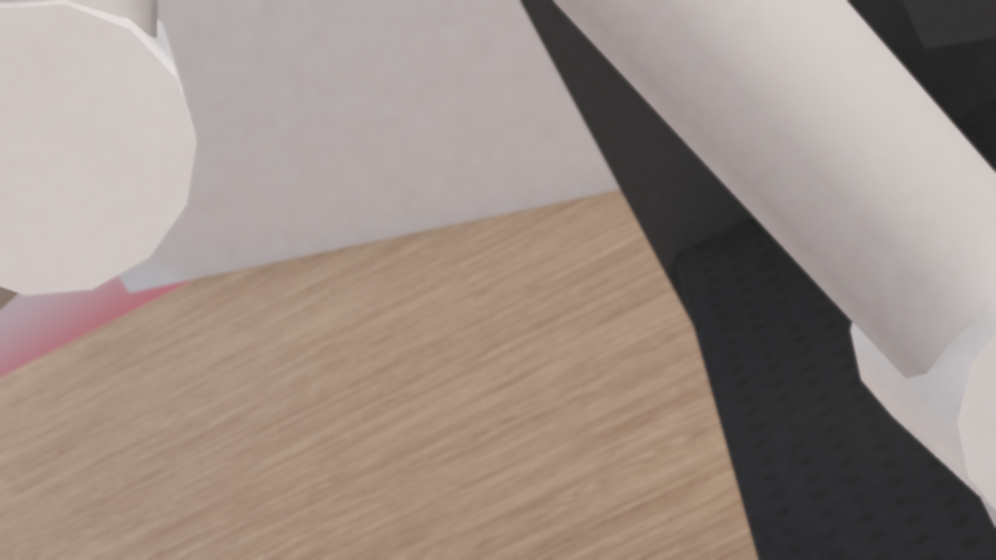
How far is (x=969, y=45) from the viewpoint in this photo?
1.304 m

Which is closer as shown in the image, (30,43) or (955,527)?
(30,43)

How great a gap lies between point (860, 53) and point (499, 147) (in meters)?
3.816

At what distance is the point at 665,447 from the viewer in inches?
125.74

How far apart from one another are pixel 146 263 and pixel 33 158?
15.673ft

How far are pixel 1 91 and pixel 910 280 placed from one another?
25.0 centimetres

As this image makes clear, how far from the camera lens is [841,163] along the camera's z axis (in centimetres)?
56.5

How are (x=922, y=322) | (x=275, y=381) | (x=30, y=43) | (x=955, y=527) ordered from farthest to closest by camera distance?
1. (x=275, y=381)
2. (x=955, y=527)
3. (x=922, y=322)
4. (x=30, y=43)

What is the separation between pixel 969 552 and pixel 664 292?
279.9 cm

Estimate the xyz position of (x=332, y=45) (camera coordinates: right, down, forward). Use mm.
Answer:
(-352, -499, 4459)

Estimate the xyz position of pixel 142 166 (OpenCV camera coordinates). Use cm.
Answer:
(-9.3, -3.0, 54.7)

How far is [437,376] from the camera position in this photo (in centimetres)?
388.2

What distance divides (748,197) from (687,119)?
32mm

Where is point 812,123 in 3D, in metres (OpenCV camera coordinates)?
(0.084, -0.042, 0.559)

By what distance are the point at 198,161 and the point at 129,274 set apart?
53.7 cm

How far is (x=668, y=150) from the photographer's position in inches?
52.16

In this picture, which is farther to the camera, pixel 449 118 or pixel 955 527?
pixel 449 118

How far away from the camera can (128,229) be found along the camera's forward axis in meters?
0.551

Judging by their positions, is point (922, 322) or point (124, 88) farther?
point (922, 322)

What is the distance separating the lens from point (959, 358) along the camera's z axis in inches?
22.95

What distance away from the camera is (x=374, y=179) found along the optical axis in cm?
463.4

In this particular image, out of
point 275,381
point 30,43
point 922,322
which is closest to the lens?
point 30,43

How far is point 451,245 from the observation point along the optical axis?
447.2 cm
